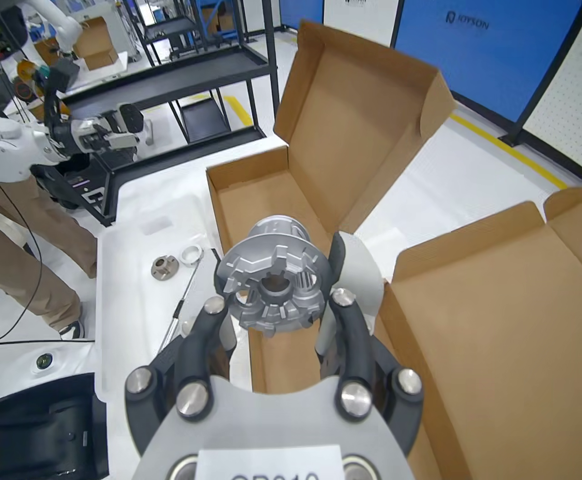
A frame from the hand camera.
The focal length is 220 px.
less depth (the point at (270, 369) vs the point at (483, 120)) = point at (270, 369)
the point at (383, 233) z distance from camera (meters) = 0.451
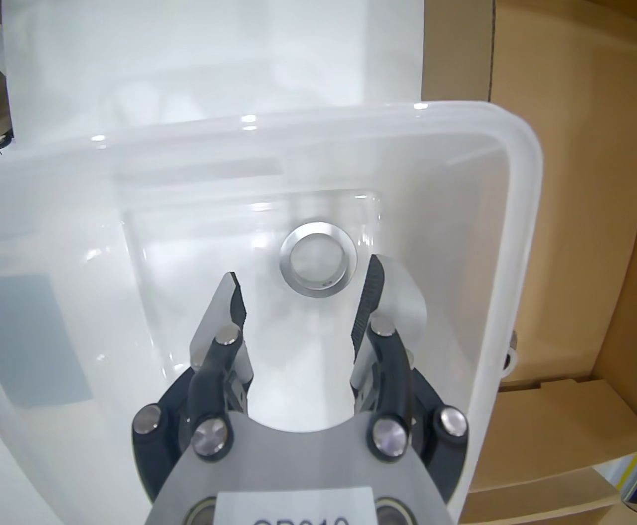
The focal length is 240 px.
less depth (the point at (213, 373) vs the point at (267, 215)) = point at (213, 373)
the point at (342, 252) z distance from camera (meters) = 0.164
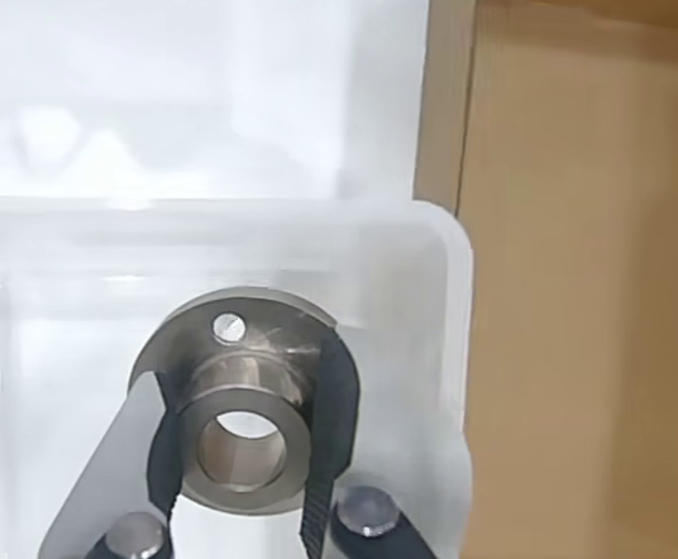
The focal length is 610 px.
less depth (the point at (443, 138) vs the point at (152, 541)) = point at (152, 541)
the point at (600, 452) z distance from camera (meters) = 0.314
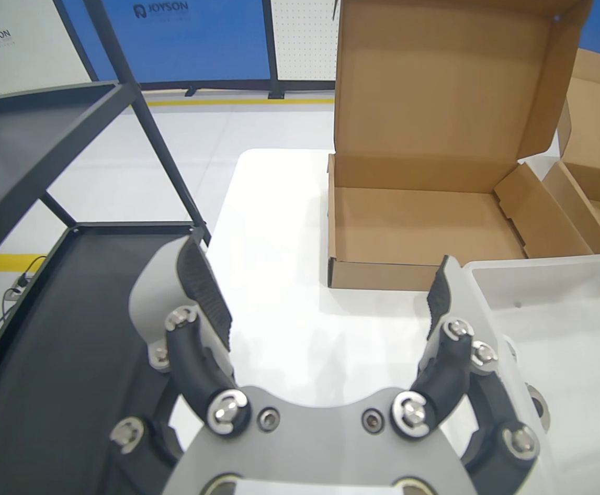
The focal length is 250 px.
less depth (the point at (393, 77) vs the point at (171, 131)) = point at (393, 77)
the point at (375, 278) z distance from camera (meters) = 0.296
